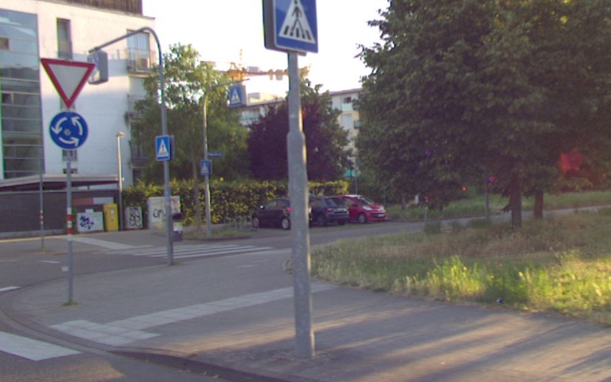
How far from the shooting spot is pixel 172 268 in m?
18.6

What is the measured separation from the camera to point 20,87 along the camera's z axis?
132ft

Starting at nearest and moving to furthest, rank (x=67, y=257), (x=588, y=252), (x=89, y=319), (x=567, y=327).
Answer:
1. (x=567, y=327)
2. (x=89, y=319)
3. (x=588, y=252)
4. (x=67, y=257)

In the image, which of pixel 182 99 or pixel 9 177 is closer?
pixel 182 99

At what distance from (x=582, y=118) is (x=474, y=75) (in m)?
2.77

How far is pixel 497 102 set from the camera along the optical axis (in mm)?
14374

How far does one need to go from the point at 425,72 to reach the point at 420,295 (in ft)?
20.8

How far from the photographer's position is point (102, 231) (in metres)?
34.6

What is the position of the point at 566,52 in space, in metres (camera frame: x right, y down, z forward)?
(5.90, -3.04, 16.16)

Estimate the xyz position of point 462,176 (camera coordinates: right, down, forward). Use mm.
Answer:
(3504, -316, 16004)

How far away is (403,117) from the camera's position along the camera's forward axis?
15.8 m

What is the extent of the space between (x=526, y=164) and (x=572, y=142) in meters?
1.29

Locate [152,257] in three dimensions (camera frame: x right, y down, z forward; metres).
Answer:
(-4.80, 2.05, 23.20)

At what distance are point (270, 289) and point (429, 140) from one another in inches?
221

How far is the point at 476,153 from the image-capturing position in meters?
16.2

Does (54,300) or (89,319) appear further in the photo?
(54,300)

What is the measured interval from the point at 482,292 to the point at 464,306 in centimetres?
49

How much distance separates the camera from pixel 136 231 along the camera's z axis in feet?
116

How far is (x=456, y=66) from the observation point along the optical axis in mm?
14678

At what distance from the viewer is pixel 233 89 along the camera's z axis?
2830cm

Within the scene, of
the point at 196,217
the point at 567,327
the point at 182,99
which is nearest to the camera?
the point at 567,327

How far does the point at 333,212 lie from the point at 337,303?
2581 cm

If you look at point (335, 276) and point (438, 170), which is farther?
point (438, 170)
